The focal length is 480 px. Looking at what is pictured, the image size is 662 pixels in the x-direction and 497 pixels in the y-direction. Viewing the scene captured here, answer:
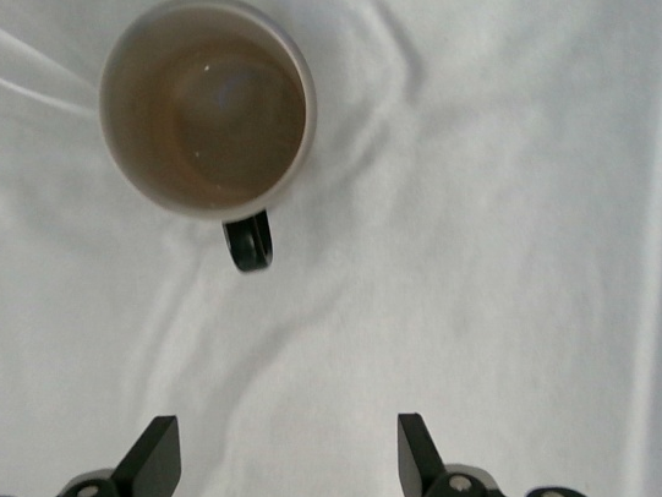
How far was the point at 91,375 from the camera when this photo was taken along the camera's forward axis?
304mm

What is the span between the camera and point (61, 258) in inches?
11.48

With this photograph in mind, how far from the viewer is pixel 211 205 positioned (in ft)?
0.851

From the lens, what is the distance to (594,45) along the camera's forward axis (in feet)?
0.937

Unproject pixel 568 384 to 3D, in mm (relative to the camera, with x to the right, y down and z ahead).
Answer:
(159, 92, 318)

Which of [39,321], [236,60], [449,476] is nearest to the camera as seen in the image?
[449,476]

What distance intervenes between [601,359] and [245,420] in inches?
9.48

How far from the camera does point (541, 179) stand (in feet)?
0.972

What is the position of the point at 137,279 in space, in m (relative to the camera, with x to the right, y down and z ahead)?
(-0.122, 0.020, 0.296)

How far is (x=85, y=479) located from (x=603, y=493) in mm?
355

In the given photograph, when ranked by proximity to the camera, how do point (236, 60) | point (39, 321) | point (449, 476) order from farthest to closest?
point (39, 321) > point (236, 60) > point (449, 476)

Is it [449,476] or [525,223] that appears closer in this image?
[449,476]

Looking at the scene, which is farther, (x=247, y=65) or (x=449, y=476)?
(x=247, y=65)

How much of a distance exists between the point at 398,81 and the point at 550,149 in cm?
10.3

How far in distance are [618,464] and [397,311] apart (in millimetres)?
193

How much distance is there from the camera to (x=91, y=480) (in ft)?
0.357

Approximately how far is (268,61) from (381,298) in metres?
0.158

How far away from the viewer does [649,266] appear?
307 mm

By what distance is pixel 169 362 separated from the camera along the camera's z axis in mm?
305

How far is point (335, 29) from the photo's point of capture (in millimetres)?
279

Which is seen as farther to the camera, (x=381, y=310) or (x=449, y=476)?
(x=381, y=310)

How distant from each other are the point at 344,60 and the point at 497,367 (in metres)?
0.219

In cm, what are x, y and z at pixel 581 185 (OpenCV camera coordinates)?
(15.6, -3.9, 29.8)
